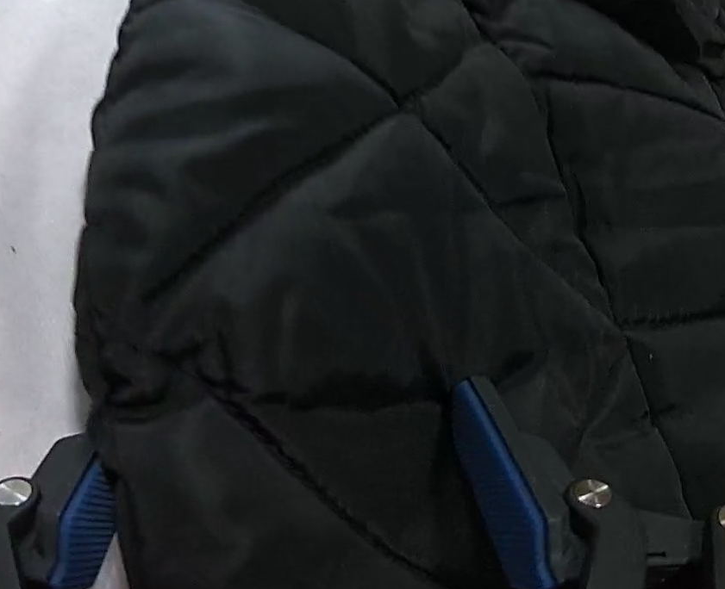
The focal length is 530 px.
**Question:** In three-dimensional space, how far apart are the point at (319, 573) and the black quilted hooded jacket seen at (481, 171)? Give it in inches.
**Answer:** 3.8 in

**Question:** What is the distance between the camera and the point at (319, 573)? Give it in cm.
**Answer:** 8.5 cm

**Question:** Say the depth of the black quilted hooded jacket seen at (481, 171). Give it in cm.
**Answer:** 12.7 cm

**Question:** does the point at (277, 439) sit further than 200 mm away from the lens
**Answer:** no

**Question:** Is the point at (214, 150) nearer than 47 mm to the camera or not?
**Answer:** no

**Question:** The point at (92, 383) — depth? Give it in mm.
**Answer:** 92 mm

